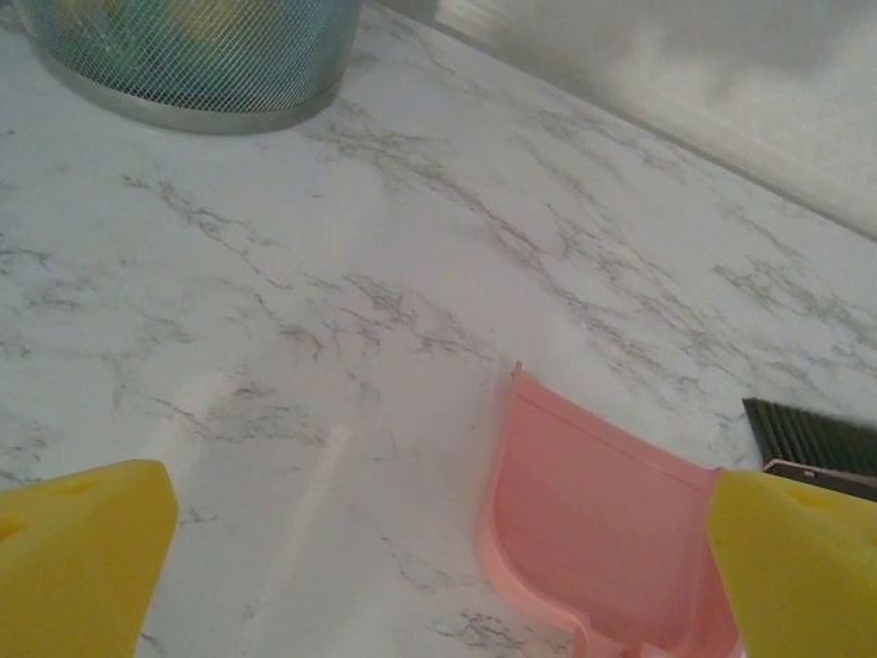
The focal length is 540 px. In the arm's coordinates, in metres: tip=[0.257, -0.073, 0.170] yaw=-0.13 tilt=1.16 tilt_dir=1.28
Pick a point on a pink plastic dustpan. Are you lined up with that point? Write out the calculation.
Pink plastic dustpan: at (592, 533)
Going straight down, the gripper lands at: (309, 611)
Offset right in the picture ~ 0.139 m
Offset up in the picture ~ 0.043 m
Picture right, in the arm's axes = (cos(yaw), sin(yaw)) = (cos(-0.13), sin(-0.13)) = (0.992, -0.130)
Picture up, in the arm's axes = (-sin(yaw), cos(yaw)) = (0.130, 0.992)
Move = offset right * picture right + offset up * picture up = 0.139 * (0.992, -0.130) + 0.043 * (0.130, 0.992) = (0.143, 0.025) m
Goal = tip + move = (0.257, -0.073) + (0.143, 0.025) = (0.400, -0.048) m
Length of the move = sqrt(0.143**2 + 0.025**2) = 0.145 m
Lined up (within 0.02 m)? 0.145 >= 0.02, so no
